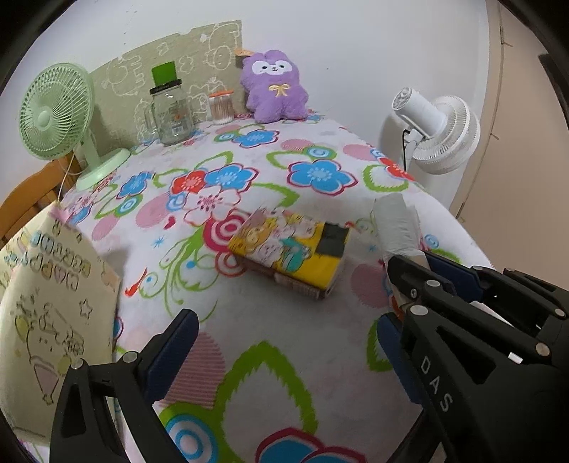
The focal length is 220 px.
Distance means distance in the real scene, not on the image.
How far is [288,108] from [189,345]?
462mm

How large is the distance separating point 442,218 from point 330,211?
12.9cm

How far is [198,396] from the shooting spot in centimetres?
10.2

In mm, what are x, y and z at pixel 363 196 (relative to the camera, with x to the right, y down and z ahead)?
(82, -56, 217)

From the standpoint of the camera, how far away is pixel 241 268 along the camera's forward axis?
16.4 cm

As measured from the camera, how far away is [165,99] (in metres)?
0.315

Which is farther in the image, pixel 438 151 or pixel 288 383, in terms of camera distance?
pixel 438 151

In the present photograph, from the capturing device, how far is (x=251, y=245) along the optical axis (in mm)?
147

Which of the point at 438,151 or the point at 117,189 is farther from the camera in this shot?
the point at 438,151

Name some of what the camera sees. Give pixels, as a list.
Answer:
- wall (356, 43)

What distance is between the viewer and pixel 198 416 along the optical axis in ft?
0.305

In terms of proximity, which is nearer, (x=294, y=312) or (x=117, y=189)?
(x=294, y=312)

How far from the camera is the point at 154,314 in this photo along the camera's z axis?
13.9cm

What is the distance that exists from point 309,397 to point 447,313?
85 mm

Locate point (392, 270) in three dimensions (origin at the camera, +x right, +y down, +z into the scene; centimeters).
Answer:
(6.6, 1.3, 12.5)

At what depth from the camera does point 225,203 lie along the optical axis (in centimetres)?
22.1

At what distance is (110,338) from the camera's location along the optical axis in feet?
0.379

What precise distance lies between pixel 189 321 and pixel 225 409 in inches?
2.25
